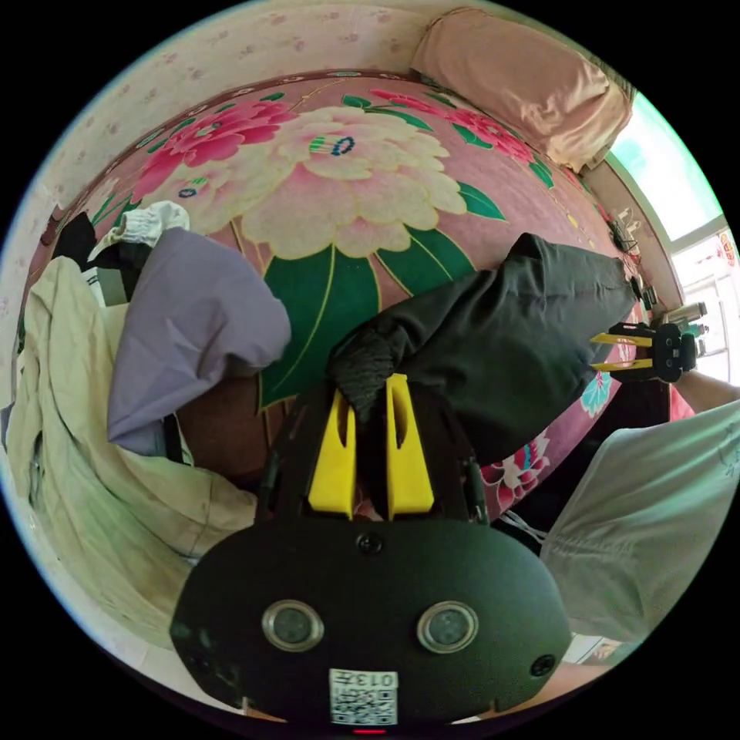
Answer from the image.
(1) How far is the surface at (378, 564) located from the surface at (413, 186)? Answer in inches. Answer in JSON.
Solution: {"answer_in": 15.6}
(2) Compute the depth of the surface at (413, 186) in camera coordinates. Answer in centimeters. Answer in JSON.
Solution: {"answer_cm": 25.0}
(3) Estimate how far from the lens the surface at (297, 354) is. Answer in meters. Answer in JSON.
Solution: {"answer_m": 0.196}
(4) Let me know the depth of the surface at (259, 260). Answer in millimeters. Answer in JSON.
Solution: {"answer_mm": 204}
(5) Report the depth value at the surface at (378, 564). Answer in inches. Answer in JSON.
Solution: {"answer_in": 1.6}
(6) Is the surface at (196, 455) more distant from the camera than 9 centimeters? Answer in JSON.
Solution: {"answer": true}
